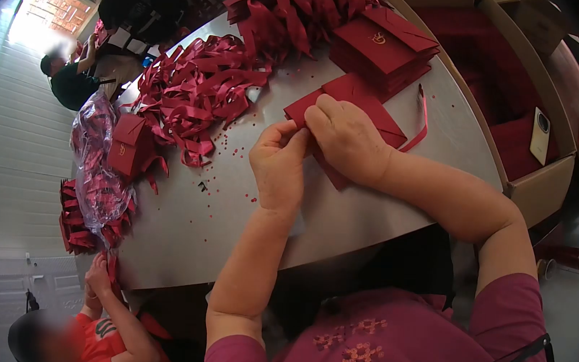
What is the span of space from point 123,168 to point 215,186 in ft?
0.889

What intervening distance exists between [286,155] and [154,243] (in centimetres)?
40.3

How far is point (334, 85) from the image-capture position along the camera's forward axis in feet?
1.028

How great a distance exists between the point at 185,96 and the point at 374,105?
0.407 metres

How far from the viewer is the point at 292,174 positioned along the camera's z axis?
10.17 inches

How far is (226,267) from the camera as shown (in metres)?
0.287

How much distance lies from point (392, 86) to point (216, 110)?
326 millimetres

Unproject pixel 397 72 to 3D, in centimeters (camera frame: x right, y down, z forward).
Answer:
(17.0, -17.4, 29.0)

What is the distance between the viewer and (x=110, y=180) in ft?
1.517

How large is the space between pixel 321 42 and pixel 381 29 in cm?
12.1

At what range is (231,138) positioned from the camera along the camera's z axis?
409 mm

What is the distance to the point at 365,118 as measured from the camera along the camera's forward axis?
0.253 metres

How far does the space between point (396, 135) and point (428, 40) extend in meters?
0.194

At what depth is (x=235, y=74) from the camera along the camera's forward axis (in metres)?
0.409

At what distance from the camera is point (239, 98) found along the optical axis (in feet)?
1.275

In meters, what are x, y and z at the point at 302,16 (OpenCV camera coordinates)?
(0.025, -0.311, 0.333)

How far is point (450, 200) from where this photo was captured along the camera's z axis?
0.736 feet

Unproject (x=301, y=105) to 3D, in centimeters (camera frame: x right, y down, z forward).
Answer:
(1.7, -10.8, 30.4)
